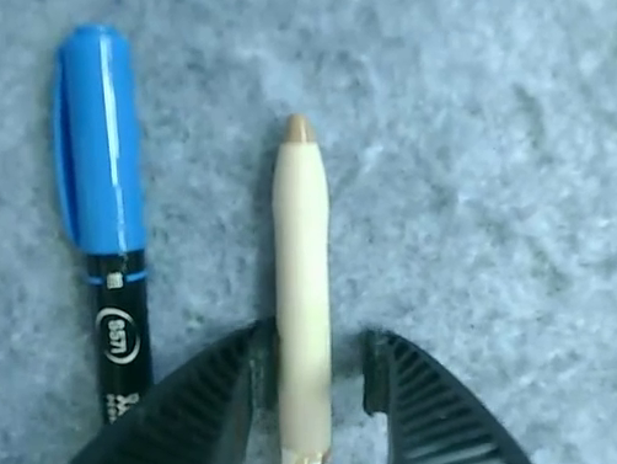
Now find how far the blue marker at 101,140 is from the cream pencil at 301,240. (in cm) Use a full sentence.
The actual distance between the cream pencil at 301,240 and the blue marker at 101,140 is close to 4.4 centimeters.
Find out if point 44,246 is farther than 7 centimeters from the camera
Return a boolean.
True
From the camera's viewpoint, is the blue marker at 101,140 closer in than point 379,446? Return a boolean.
True
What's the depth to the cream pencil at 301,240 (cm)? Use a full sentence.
Looking through the camera, the cream pencil at 301,240 is about 11.6 centimeters away.
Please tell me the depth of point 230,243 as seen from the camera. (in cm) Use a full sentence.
Along the camera's viewing axis, point 230,243 is 12.2 centimeters out.
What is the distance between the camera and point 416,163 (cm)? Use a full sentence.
Measured from the camera, point 416,163 is 12.1 centimeters away.
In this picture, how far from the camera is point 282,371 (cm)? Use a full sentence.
Measured from the camera, point 282,371 is 12.1 centimeters away.
